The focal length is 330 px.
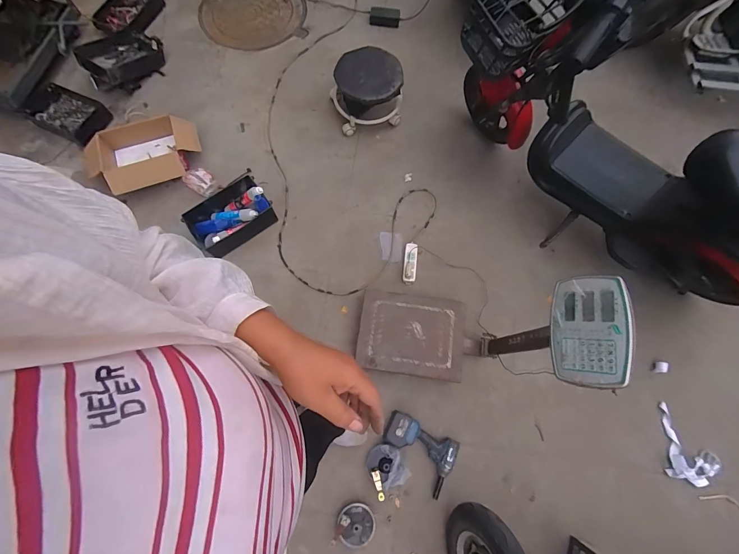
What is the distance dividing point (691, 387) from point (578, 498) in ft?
2.164

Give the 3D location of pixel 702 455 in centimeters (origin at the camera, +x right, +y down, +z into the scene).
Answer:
(129.0, 68.9, 128.5)

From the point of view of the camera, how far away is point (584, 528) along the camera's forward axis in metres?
1.206

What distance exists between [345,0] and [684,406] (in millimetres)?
2824

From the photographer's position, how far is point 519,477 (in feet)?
3.998

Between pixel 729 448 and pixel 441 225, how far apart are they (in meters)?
1.438

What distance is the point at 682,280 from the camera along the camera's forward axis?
1.325m

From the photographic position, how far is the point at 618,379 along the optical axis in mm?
662

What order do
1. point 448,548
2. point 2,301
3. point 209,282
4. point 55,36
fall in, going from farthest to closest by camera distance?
1. point 55,36
2. point 448,548
3. point 209,282
4. point 2,301

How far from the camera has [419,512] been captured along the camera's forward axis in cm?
119.9

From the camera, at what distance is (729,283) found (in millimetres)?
1212

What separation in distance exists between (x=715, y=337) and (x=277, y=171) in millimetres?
2068

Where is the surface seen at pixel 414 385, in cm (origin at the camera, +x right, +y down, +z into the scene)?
(18.1, 43.7, 133.8)

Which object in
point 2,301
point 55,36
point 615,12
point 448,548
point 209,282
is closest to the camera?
point 2,301

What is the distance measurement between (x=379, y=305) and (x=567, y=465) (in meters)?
0.978

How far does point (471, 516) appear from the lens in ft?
3.452

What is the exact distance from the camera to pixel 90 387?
171 millimetres

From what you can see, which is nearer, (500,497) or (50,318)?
(50,318)

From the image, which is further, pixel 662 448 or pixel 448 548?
pixel 662 448

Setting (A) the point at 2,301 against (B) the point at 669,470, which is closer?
(A) the point at 2,301

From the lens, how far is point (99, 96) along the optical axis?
5.694 feet

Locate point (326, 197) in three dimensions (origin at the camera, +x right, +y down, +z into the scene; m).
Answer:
(-0.199, -0.374, 1.545)

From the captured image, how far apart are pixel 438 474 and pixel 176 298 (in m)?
1.206
